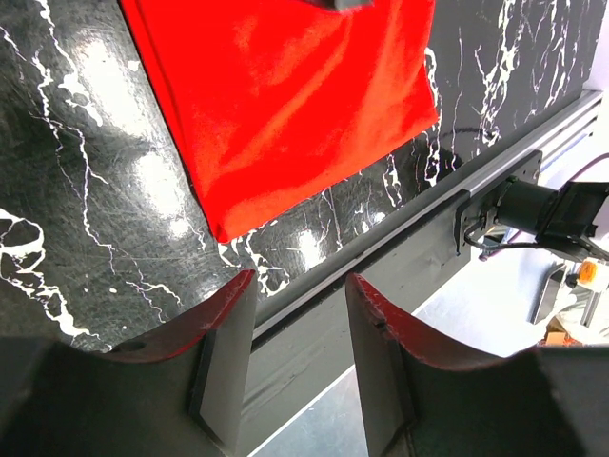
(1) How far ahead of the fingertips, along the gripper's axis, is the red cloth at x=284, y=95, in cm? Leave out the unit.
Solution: 13.9
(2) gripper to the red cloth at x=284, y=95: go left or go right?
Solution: left
